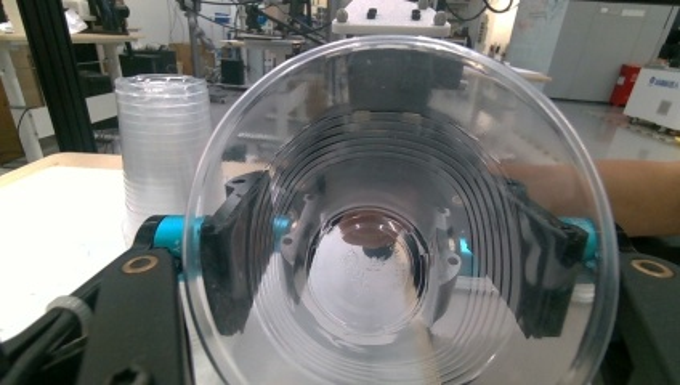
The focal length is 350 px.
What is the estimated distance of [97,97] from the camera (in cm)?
225.6

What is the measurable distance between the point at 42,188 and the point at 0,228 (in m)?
0.11

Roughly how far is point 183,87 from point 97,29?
121.82 inches

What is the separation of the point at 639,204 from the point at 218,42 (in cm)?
387.2

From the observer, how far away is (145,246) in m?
0.08

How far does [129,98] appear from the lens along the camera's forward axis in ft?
0.61

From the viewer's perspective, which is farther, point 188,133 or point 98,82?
point 98,82

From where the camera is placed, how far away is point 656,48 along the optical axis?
166.97 inches

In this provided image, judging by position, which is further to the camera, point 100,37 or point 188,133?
point 100,37

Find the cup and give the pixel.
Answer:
(392, 241)

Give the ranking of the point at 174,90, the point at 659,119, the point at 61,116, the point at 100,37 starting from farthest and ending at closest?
the point at 659,119, the point at 100,37, the point at 61,116, the point at 174,90

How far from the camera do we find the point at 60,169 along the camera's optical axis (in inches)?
20.47

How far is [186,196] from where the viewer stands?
21.3 centimetres

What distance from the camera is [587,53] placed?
4.37 m

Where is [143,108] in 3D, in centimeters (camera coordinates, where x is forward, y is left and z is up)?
(18.8, 10.7, 4.6)

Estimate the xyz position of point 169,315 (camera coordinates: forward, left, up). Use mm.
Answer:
(58, 29, -21)

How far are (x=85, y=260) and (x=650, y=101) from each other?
5.15 metres

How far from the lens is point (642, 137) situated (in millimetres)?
3508
